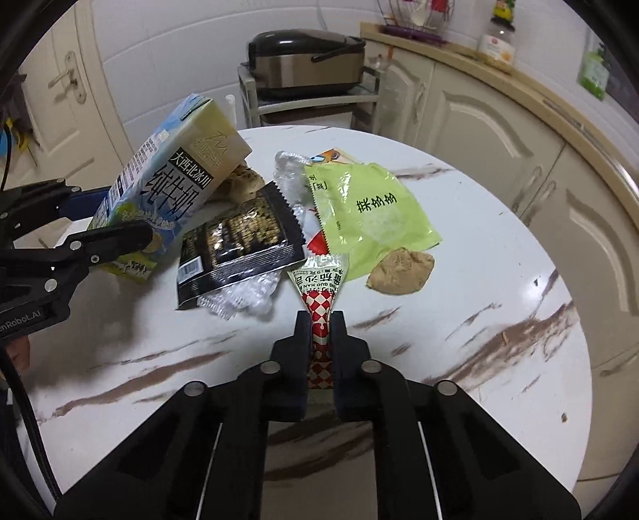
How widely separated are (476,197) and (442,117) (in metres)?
0.55

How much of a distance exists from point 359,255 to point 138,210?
135 millimetres

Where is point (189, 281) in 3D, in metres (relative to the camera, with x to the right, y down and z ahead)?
(-0.077, 0.014, 0.134)

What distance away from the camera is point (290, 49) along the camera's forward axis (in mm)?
495

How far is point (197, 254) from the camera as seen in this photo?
0.14 m

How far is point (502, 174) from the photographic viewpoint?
456 mm

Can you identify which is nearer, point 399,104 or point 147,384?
point 147,384

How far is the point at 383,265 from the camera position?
0.476 feet

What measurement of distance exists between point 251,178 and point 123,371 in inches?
6.41

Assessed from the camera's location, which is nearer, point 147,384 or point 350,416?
point 350,416

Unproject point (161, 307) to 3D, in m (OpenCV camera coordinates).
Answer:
(-0.102, 0.032, 0.137)

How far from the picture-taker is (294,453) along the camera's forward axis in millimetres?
93

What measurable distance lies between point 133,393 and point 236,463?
0.382ft

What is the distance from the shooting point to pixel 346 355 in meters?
0.09

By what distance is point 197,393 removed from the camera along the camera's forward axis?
0.06 metres

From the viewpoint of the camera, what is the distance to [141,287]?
5.68 inches

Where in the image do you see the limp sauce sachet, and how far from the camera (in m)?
(320,296), 0.127 m
